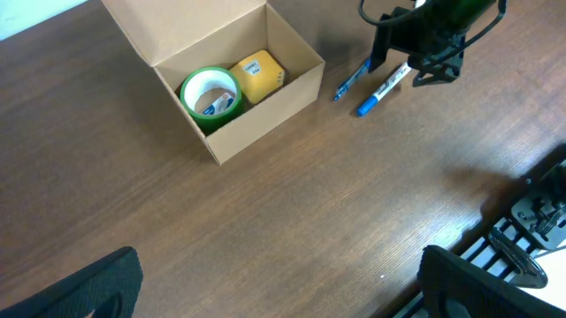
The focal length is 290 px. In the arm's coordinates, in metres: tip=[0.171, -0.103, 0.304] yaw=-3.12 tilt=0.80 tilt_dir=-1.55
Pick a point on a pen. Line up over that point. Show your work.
Pen: at (351, 81)
Going straight down, the gripper lands at: (281, 262)
Offset right in the image ≈ 0.115 m
Offset up in the image ≈ 0.286 m
Image right, in the arm's axes = (cos(yaw), sin(yaw)) = (cos(-3.12), sin(-3.12)) = (-1.000, -0.022)
Image up, in the arm's axes = (-sin(yaw), cos(yaw)) = (0.022, -1.000)
Move = offset right × image right + offset up × image up = 0.115 × (-1.000, -0.022) + 0.286 × (0.022, -1.000) = (-0.109, -0.289) m
New position = tip + move = (0.171, -0.103) + (-0.109, -0.289) = (0.062, -0.392) m
Length of the move = √((-0.109)² + (-0.289)²) = 0.309 m
Lined up before moving (within 0.02 m)? 0.309 ≥ 0.02, so no
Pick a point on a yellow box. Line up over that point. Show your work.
Yellow box: at (257, 74)
Going straight down, the gripper lands at: (281, 262)
Offset right in the image ≈ -0.041 m
Offset up in the image ≈ 0.291 m
Image right, in the arm's axes = (cos(yaw), sin(yaw)) = (cos(-3.12), sin(-3.12)) = (-1.000, -0.022)
Image up, in the arm's axes = (-sin(yaw), cos(yaw)) = (0.022, -1.000)
Move = offset right × image right + offset up × image up = -0.041 × (-1.000, -0.022) + 0.291 × (0.022, -1.000) = (0.047, -0.290) m
New position = tip + move = (0.171, -0.103) + (0.047, -0.290) = (0.218, -0.393) m
Length of the move = √(0.047² + (-0.290)²) = 0.294 m
Lined up before moving (within 0.02 m)? 0.294 ≥ 0.02, so no
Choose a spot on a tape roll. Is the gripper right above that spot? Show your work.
Tape roll: at (210, 94)
Going straight down, the gripper lands at: (281, 262)
Offset right in the image ≈ -0.119 m
Offset up in the image ≈ 0.261 m
Image right, in the arm's axes = (cos(yaw), sin(yaw)) = (cos(-3.12), sin(-3.12)) = (-1.000, -0.022)
Image up, in the arm's axes = (-sin(yaw), cos(yaw)) = (0.022, -1.000)
Move = offset right × image right + offset up × image up = -0.119 × (-1.000, -0.022) + 0.261 × (0.022, -1.000) = (0.125, -0.258) m
New position = tip + move = (0.171, -0.103) + (0.125, -0.258) = (0.296, -0.361) m
Length of the move = √(0.125² + (-0.258)²) = 0.287 m
Lined up (within 0.02 m)? 0.287 ≥ 0.02, so no
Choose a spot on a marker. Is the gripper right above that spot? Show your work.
Marker: at (382, 88)
Going straight down, the gripper lands at: (281, 262)
Offset right in the image ≈ 0.163 m
Offset up in the image ≈ 0.268 m
Image right, in the arm's axes = (cos(yaw), sin(yaw)) = (cos(-3.12), sin(-3.12)) = (-1.000, -0.022)
Image up, in the arm's axes = (-sin(yaw), cos(yaw)) = (0.022, -1.000)
Move = offset right × image right + offset up × image up = 0.163 × (-1.000, -0.022) + 0.268 × (0.022, -1.000) = (-0.157, -0.272) m
New position = tip + move = (0.171, -0.103) + (-0.157, -0.272) = (0.014, -0.375) m
Length of the move = √((-0.157)² + (-0.272)²) = 0.314 m
Lined up (within 0.02 m)? 0.314 ≥ 0.02, so no
